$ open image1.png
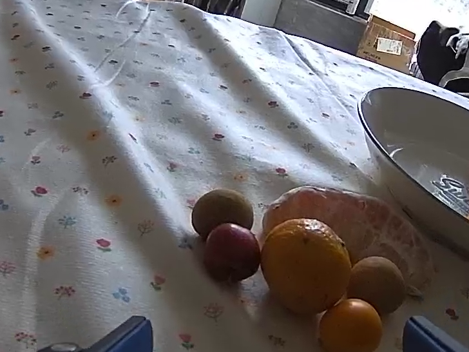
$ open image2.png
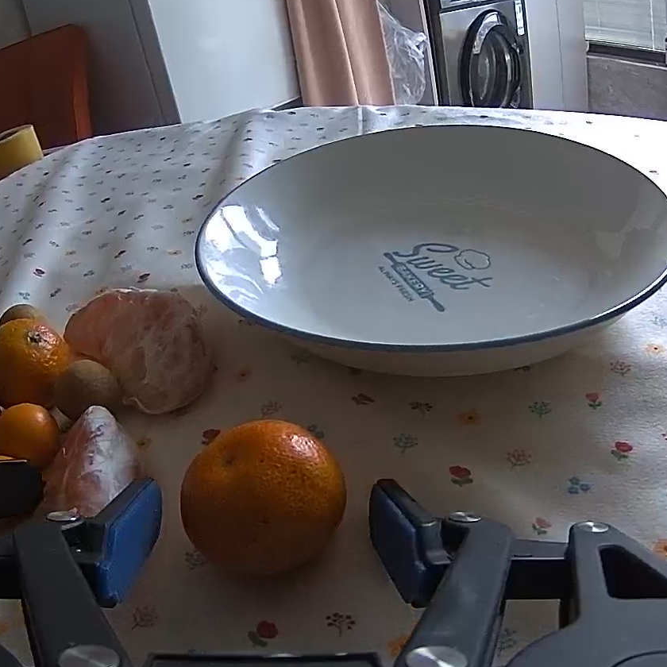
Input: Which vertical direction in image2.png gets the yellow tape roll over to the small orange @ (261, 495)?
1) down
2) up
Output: 1
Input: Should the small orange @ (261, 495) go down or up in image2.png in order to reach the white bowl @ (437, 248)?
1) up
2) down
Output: 1
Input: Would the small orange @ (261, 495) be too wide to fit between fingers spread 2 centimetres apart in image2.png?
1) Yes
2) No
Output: 1
